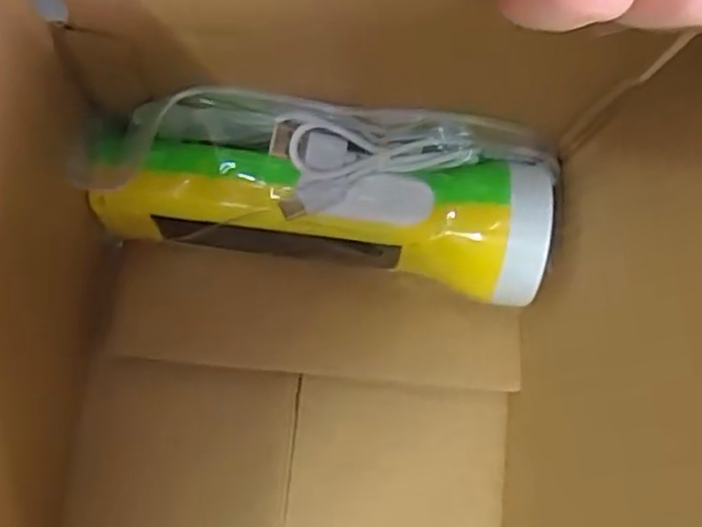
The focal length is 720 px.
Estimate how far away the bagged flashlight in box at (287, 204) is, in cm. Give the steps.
Edges: (80, 137), (556, 223)
Real span ≈ 18.1 cm
Span in pixels = √((556 − 80)² + (223 − 137)²) = 484 px
Distance from the camera = focal length × real span ÷ span in pixels = 720 × 18.1 ÷ 484 = 26.9 cm
